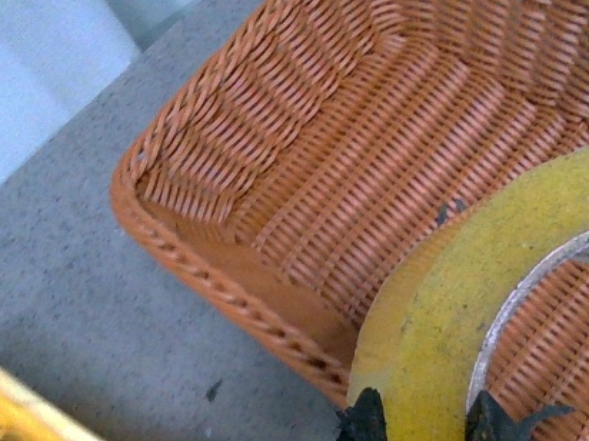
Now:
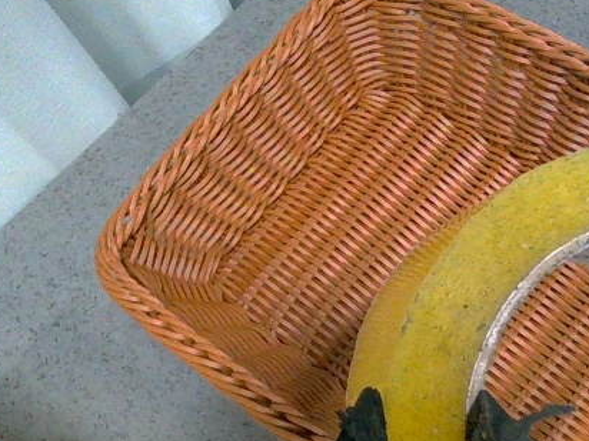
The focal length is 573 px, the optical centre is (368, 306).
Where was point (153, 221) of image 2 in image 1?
[167, 159]
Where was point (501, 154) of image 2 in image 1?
[517, 100]
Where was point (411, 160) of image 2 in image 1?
[426, 105]
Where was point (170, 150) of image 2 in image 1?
[185, 87]
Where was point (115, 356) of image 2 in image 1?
[128, 297]
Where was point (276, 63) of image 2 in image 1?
[292, 1]
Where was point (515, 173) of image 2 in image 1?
[532, 119]
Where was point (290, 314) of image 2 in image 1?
[304, 256]
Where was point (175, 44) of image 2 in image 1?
out of view
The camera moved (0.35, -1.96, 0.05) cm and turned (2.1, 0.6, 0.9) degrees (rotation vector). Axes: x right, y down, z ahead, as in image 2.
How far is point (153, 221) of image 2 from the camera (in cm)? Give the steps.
Match in image 1: (167, 159)
Lens distortion: small
Without the rotation = (167, 159) rotated by (-2.1, -0.6, -0.9) degrees = (160, 184)
Parallax in y = 184 - 221 = -37 px
Pixels from centre = 184 - 306 = -122 px
Depth = (focal length · move down - pixels from centre · move ahead) / parallax = (573 · (-1.96) - (-122) · 0.05) / (-37) = (-1123.08 - (-6.1)) / (-37) = -1116.98 / (-37) = 30.2 cm
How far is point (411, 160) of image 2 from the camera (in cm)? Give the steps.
Match in image 1: (426, 105)
Lens distortion: small
Without the rotation = (426, 105) rotated by (-2.1, -0.6, -0.9) degrees = (416, 128)
Parallax in y = 128 - 160 = -32 px
Pixels from centre = 128 - 306 = -178 px
Depth = (focal length · move down - pixels from centre · move ahead) / parallax = (573 · (-1.96) - (-178) · 0.05) / (-32) = (-1123.08 - (-8.9)) / (-32) = -1114.18 / (-32) = 34.8 cm
